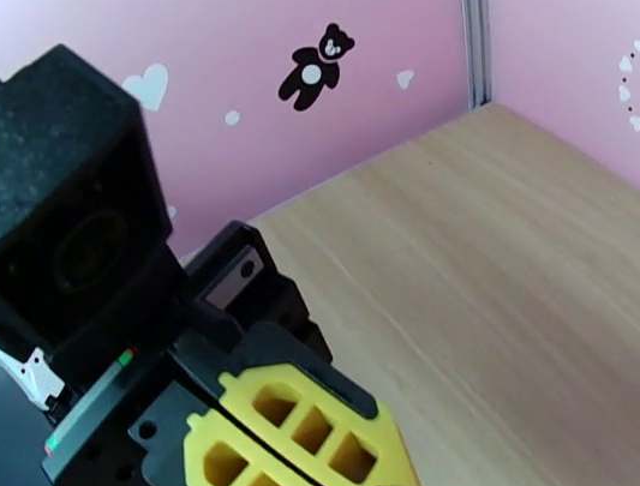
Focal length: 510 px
How far does the camera sit from the spot at (516, 155) (meters)?
0.753 m
How far does the camera sit from the spot at (387, 432) (meters)?
0.113 m
How far does the camera sit from the spot at (163, 222) (meters)?
0.102 m
How far does the camera sit from the spot at (519, 348) (meters)?
0.514 m
How far does the camera sit from the spot at (17, 199) (meters)?
0.066 m
How far does the camera sit from the spot at (579, 449) (meters)?
0.412 m
What is the depth value of the spot at (205, 45) (meters)?
0.672 m
